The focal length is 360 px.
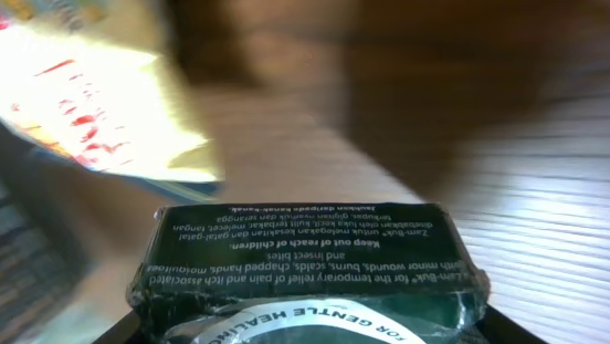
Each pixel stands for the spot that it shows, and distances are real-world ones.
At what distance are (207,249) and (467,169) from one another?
3.26 inches

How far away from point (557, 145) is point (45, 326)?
520 millimetres

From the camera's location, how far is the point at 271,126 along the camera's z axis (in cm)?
14.9

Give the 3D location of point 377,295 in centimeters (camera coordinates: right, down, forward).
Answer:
(1.3, 2.2, 6.3)

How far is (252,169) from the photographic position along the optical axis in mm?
171

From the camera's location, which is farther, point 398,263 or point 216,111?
point 216,111

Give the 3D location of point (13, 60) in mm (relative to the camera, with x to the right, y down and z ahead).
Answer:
(-80, -31, 95)

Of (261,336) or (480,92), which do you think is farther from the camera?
(480,92)

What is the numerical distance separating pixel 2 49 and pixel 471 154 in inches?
5.31

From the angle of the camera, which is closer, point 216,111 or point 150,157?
point 150,157

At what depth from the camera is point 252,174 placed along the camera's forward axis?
17.3cm

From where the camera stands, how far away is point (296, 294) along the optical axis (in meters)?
0.062

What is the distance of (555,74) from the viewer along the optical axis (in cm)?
8.8

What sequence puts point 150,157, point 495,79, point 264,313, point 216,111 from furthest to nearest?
point 216,111 → point 150,157 → point 495,79 → point 264,313

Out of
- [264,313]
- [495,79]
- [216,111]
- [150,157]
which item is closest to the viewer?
[264,313]

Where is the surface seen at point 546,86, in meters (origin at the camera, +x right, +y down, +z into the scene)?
(0.060, -0.021, 0.090)

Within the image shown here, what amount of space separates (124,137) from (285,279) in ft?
0.276

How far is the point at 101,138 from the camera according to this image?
11.8 cm

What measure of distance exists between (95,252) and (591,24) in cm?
47.4

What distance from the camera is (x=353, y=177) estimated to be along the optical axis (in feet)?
0.457

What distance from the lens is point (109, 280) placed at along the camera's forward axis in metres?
0.444

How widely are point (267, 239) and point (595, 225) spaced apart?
3.62 inches

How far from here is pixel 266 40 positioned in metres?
0.128
